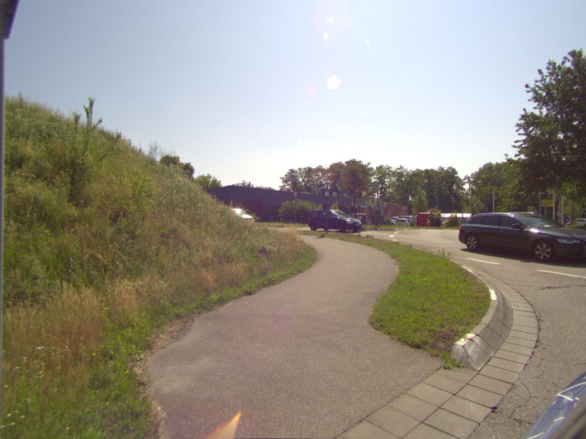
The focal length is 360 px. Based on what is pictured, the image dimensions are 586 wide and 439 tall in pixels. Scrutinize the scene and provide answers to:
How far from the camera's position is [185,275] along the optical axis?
25.1ft

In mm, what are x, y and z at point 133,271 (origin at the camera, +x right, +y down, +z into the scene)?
(-3179, 992, 7093)

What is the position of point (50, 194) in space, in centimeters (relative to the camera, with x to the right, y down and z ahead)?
(-533, -54, 775)

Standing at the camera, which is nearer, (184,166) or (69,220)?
(69,220)

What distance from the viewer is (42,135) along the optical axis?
971cm

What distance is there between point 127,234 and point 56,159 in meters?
2.78

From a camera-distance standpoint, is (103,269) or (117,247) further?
(117,247)

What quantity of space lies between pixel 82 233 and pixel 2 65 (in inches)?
224

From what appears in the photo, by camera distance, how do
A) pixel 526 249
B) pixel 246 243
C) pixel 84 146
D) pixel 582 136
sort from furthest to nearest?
pixel 582 136 > pixel 526 249 > pixel 246 243 > pixel 84 146

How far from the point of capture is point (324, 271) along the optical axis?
9693 millimetres

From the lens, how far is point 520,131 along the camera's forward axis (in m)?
21.8

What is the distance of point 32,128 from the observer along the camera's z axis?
9657 millimetres

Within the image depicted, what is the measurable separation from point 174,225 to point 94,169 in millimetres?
2700

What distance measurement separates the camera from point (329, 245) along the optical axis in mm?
16408

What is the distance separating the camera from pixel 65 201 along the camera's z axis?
7.93 m

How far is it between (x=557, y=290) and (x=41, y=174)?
11536 millimetres

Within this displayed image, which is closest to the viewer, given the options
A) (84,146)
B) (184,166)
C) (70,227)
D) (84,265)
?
(84,265)

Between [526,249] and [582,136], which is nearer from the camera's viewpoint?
[526,249]

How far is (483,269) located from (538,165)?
1520 centimetres

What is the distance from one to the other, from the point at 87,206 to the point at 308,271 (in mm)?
5716

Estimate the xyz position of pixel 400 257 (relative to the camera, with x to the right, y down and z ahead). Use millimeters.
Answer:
(3177, 1098, 11010)

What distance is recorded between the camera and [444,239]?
63.0 feet

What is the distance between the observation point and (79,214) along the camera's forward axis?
814 centimetres
